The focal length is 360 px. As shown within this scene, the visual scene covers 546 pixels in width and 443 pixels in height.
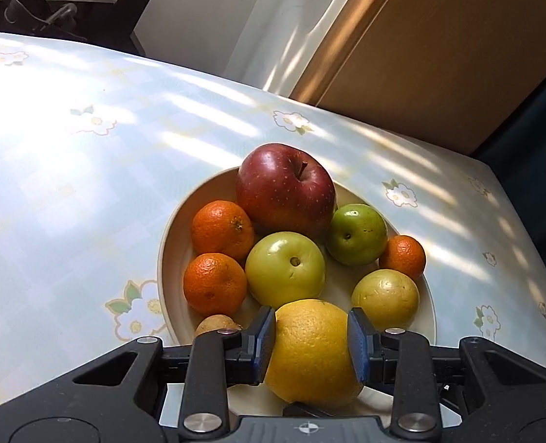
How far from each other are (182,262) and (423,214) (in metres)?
0.27

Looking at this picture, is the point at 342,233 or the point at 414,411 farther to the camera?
the point at 342,233

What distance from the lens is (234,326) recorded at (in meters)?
0.18

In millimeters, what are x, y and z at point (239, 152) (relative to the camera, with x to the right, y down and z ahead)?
(-29, -59, 307)

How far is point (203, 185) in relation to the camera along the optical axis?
0.758ft

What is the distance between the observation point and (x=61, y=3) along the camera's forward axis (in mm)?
507

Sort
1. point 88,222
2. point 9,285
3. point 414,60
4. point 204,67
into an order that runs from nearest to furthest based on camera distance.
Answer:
1. point 9,285
2. point 88,222
3. point 414,60
4. point 204,67

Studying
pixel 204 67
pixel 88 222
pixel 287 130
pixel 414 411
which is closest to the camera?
pixel 414 411

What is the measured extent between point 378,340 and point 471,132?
531 mm

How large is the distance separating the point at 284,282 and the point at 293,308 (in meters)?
0.04

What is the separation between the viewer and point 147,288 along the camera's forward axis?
0.672 ft

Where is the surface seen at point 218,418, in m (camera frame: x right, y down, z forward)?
(-0.012, 0.039, 0.064)

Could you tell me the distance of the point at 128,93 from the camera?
11.71 inches

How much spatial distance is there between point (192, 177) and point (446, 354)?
0.22 metres

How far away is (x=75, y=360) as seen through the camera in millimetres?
162

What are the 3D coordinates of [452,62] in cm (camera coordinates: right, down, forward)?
(23.1, -21.2, 40.3)

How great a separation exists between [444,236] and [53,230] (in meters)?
0.36

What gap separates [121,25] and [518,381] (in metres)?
0.77

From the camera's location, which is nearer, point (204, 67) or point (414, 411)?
point (414, 411)

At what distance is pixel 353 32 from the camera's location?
14.71 inches

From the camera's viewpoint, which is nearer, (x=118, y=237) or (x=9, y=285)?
(x=9, y=285)

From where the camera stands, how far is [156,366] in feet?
0.29

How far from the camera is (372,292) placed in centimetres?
22.4
